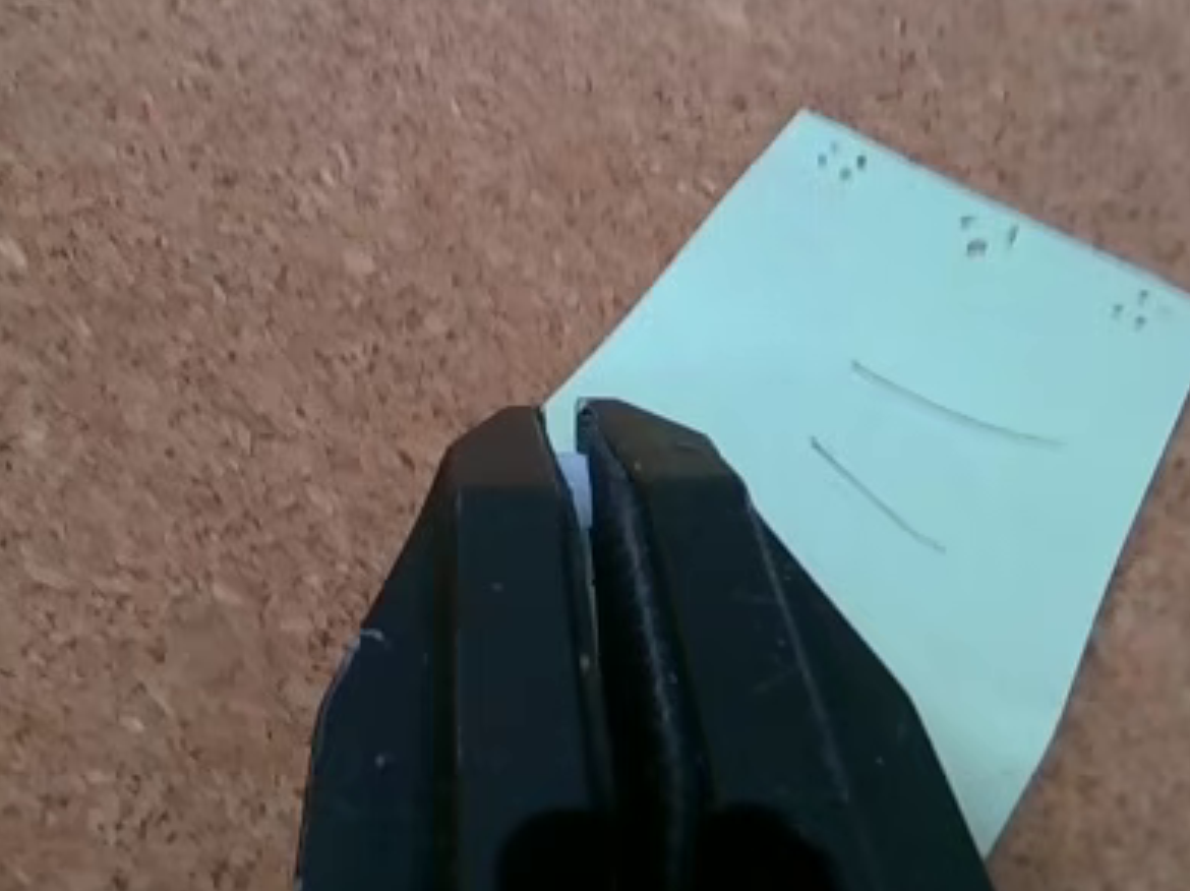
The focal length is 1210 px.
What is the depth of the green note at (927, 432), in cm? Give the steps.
True size: about 5.3 cm
Edge pixels: (697, 233), (1105, 587)
Size in the image = sqrt((1105 - 697)^2 + (587 - 233)^2) = 540 px
Distance from the camera = focal length * true size / size in the image = 1210 * 5.3 / 540 = 11.9 cm
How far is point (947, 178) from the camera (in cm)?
14.1
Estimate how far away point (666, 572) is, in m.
0.073
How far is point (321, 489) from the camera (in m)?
0.111
